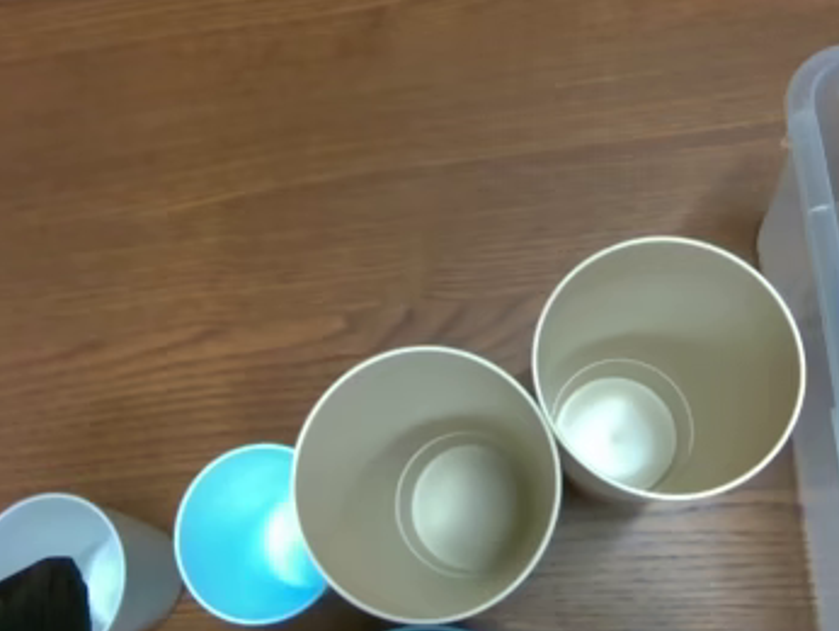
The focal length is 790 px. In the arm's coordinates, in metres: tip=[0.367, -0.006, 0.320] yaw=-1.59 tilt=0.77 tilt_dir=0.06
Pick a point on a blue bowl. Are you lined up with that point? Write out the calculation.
Blue bowl: at (253, 581)
Where the gripper would land, going straight down: (515, 582)
Gap right in the picture ≈ -0.127 m
Gap up in the picture ≈ -0.002 m
Picture right, in the arm's axes = (cos(yaw), sin(yaw)) = (cos(-1.59), sin(-1.59)) = (-0.019, -1.000)
Picture up, in the arm's axes = (-sin(yaw), cos(yaw)) = (1.000, -0.019)
Move = gap right × picture right + gap up × picture up = -0.127 × (-0.019, -1.000) + (-0.002) × (1.000, -0.019) = (0.000, 0.127) m
Goal = tip + move = (0.367, -0.006) + (0.000, 0.127) = (0.367, 0.121) m
Distance to move = √(0.000² + 0.127²) = 0.127 m
Lined up (within 0.02 m)? 0.127 ≥ 0.02, so no
